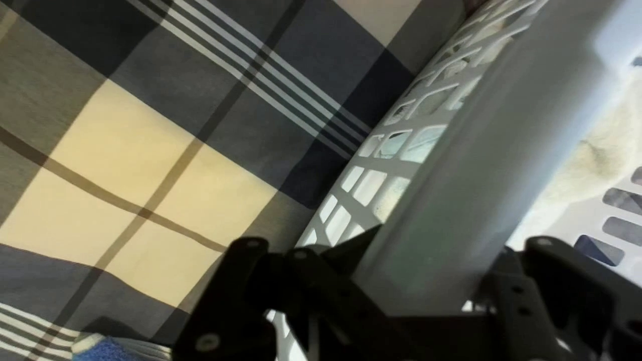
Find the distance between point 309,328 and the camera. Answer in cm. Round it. The depth is 10 cm.
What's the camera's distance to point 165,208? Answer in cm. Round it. Looks like 32 cm.
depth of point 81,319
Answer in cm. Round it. Its depth is about 34 cm.
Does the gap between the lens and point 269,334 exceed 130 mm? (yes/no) No.
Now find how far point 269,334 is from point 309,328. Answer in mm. They're about 12 mm apart.
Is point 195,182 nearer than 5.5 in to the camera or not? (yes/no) No.
